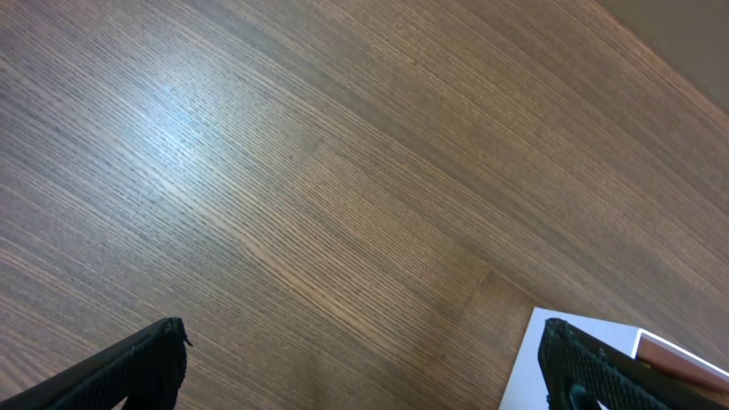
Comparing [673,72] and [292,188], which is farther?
[673,72]

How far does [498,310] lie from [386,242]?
0.10 m

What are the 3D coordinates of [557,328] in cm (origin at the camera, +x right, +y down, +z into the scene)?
(4.6, 2.9, 8.8)

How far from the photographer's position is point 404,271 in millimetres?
277

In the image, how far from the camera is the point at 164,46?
0.26 m

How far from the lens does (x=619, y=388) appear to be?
0.217 ft

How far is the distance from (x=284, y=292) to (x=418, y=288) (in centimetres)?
9.8

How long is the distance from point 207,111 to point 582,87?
32.5 centimetres

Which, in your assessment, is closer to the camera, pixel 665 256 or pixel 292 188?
pixel 292 188

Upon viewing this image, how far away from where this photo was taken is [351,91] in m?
0.29

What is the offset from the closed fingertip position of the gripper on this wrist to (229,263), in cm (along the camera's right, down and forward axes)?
(-9.1, 0.6, 15.6)

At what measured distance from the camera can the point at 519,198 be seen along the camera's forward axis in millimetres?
307

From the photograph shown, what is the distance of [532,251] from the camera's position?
302 mm

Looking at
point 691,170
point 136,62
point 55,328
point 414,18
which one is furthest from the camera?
point 691,170

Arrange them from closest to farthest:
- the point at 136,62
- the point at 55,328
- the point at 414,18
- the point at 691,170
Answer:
the point at 55,328 → the point at 136,62 → the point at 414,18 → the point at 691,170

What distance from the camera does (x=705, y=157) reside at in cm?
35.7

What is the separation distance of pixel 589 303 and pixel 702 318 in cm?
11.8

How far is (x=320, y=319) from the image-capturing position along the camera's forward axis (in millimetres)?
258

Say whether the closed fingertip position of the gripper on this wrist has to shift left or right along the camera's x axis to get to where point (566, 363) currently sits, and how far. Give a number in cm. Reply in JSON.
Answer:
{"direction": "right", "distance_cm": 4.7}

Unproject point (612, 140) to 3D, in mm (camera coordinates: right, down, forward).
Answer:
(226, -60, 336)

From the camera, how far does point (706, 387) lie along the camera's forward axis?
25.9 centimetres

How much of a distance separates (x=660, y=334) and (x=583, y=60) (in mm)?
253

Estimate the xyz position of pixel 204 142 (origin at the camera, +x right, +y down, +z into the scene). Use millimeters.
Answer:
(-113, -44, 260)

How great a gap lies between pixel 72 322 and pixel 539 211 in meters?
0.34

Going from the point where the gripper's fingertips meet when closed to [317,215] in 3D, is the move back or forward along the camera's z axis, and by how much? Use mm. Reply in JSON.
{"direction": "forward", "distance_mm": 174}

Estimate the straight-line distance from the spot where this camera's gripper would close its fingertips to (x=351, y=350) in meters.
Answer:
0.18

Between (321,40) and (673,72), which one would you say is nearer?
(321,40)
